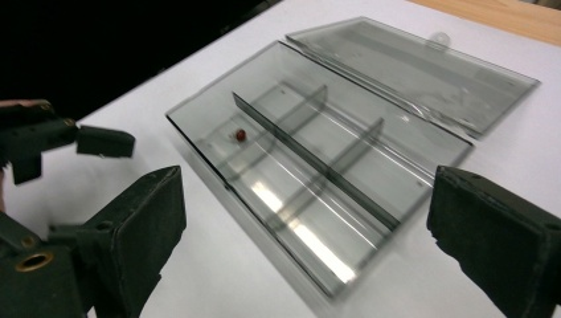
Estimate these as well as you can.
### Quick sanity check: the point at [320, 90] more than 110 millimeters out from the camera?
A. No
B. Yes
B. Yes

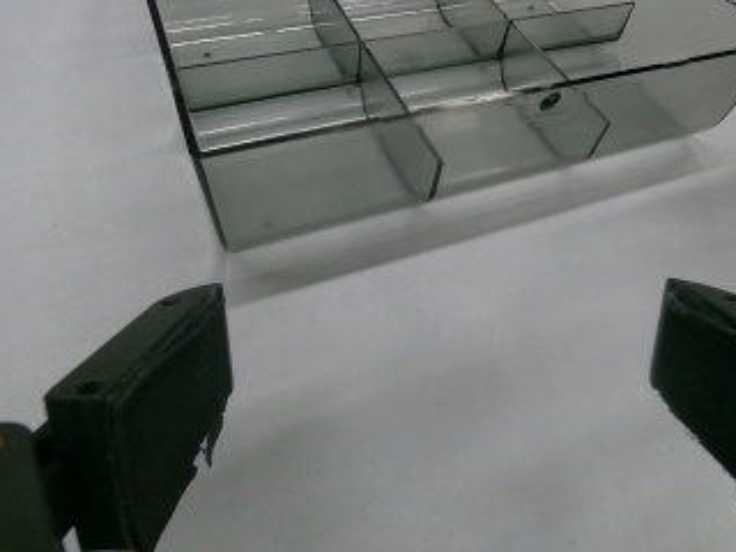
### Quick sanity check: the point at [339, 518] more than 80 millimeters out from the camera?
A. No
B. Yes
B. Yes

